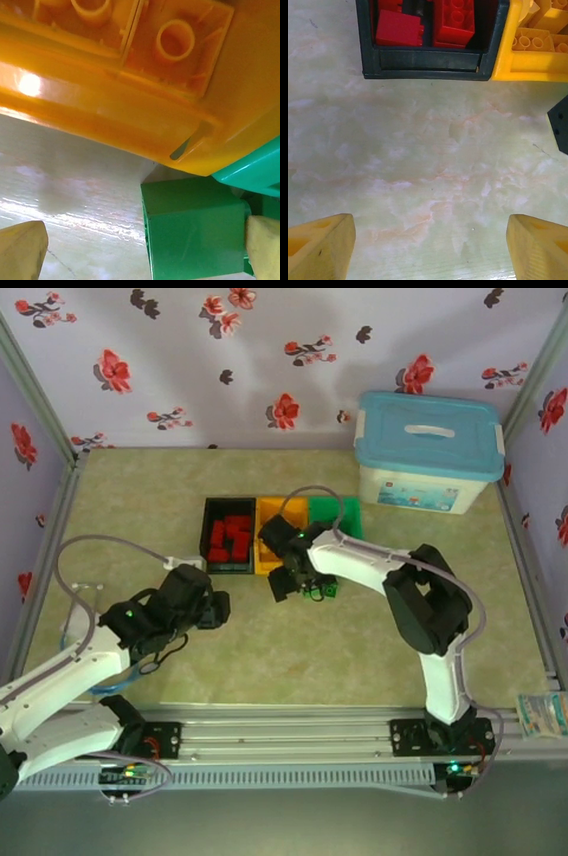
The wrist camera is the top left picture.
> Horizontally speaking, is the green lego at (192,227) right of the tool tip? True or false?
true
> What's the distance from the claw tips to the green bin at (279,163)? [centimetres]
6
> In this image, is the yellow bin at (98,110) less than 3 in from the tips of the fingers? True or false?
true
